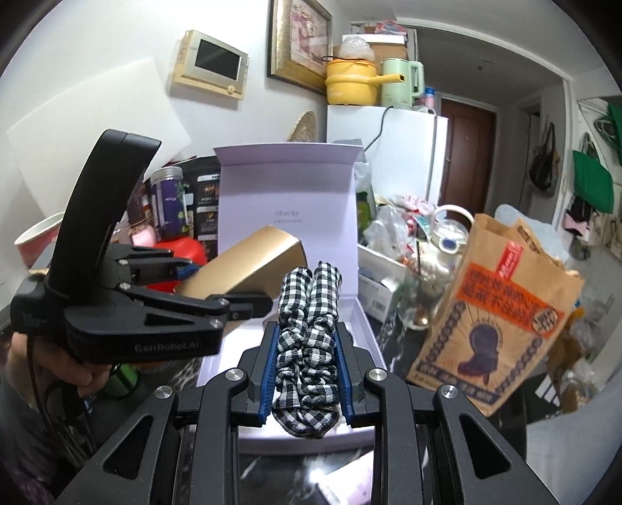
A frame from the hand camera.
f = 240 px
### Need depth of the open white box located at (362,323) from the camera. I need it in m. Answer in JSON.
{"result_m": 0.348}

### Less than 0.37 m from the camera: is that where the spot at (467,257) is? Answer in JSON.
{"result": true}

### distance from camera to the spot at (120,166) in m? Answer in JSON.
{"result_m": 0.068}

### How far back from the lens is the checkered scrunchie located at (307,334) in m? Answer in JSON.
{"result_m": 0.102}

